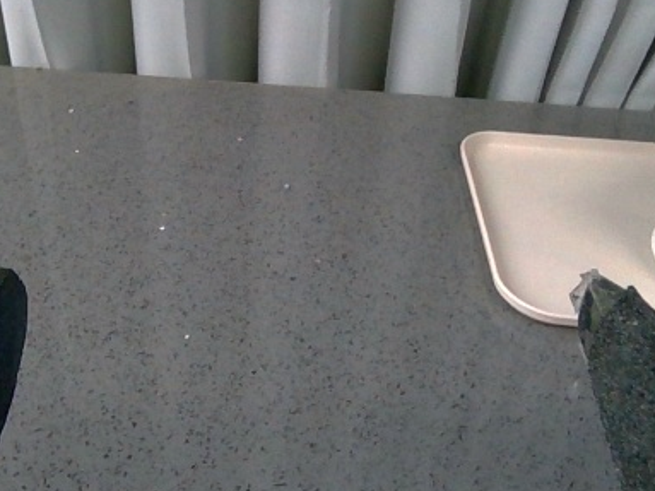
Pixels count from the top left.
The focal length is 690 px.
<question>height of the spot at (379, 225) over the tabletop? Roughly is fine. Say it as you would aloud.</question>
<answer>zero inches</answer>
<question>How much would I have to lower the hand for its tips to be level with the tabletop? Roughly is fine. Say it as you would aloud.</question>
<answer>nine inches</answer>
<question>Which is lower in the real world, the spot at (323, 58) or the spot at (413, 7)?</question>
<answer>the spot at (323, 58)</answer>
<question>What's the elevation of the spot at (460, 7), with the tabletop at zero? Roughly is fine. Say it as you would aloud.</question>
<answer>four inches</answer>
